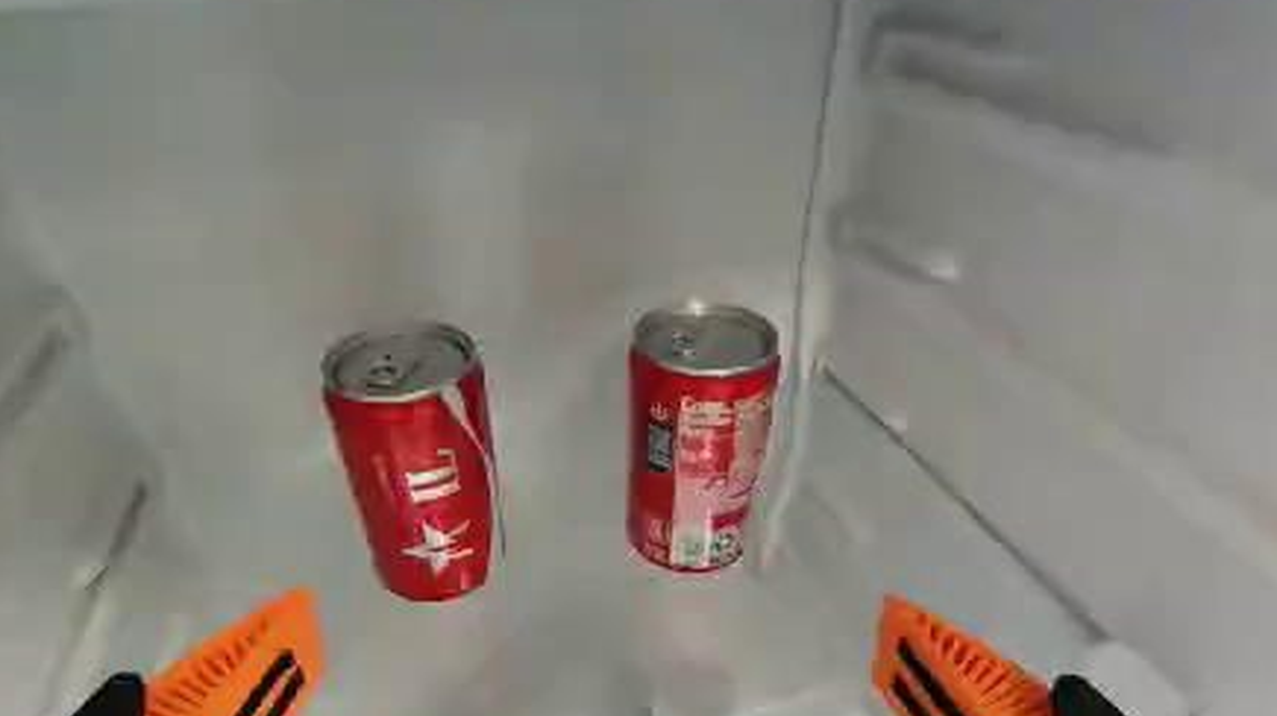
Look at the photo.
the red can near column 706, row 359 width across: 5.1 centimetres
length estimate for the red can near column 706, row 359: 11.2 centimetres
sensor-to-red can near column 706, row 359 distance: 25.2 centimetres
